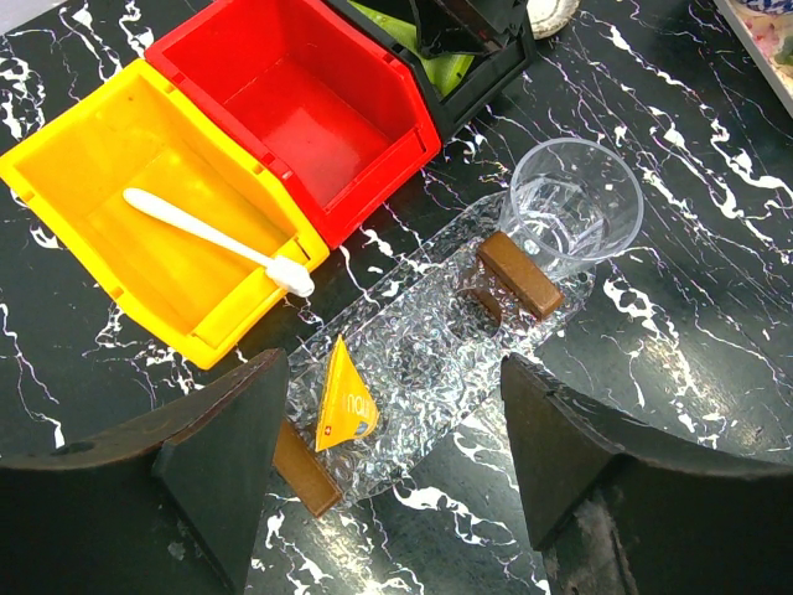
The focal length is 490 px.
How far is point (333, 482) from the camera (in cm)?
26.2
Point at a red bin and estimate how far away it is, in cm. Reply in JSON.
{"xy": [315, 99], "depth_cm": 41.4}
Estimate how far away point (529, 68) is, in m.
0.433
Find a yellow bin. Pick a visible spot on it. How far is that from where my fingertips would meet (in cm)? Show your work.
Where the fingertips would meet: pixel (392, 364), depth ≈ 14.9 cm
Yellow bin: pixel (136, 135), depth ≈ 36.0 cm
Forward = object depth − fingertip depth = 36.0 − 14.9 = 21.1 cm
Right of the fingertips ≈ -19.5 cm
Down from the fingertips ≈ -14.5 cm
Straight-line distance = √(forward² + right² + down²) = √(21.1² + (-19.5)² + (-14.5)²) = 32.2 cm
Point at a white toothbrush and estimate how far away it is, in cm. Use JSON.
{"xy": [290, 275], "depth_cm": 31.7}
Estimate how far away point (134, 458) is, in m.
0.067
